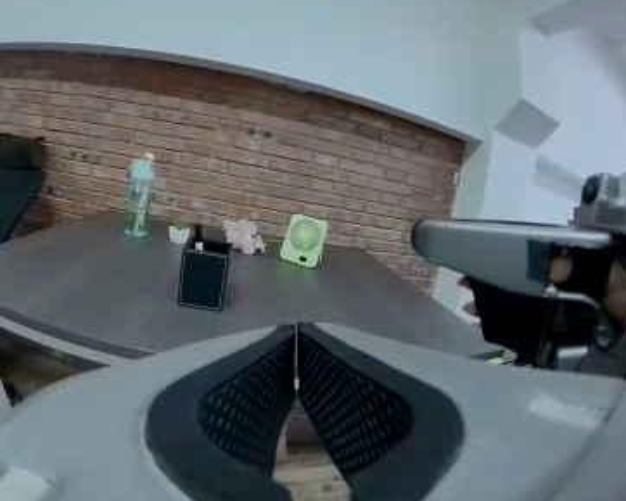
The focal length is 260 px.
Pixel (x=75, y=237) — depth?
61.5 cm
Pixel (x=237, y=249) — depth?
90.8 cm
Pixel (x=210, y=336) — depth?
44.4 cm
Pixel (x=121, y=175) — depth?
96.0 cm
